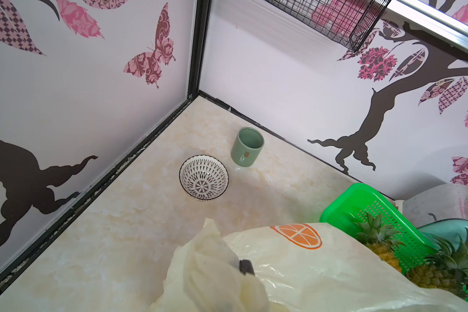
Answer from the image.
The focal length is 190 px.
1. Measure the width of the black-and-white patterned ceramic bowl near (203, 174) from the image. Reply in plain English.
109 mm
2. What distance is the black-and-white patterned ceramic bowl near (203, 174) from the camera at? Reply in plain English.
486 mm, roughly.
